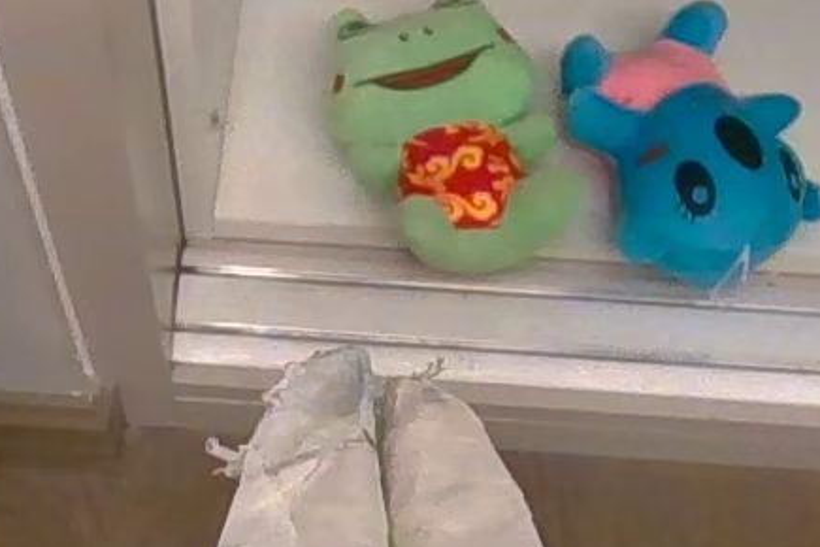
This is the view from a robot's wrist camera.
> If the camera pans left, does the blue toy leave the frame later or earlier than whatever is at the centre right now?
earlier
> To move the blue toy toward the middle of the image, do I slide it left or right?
left
